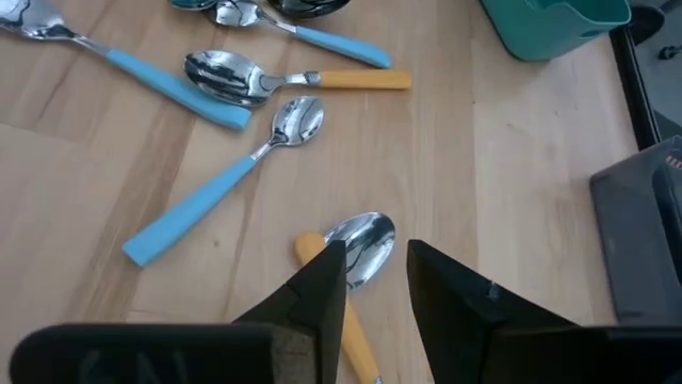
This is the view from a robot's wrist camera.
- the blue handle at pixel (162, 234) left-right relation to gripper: left
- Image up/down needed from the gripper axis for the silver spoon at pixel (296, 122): up
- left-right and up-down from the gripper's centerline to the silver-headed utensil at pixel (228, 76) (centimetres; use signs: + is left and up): 8.4, 4.8
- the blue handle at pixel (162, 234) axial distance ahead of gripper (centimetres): 6.7
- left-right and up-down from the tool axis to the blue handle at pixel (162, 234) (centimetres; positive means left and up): 10.6, -2.8
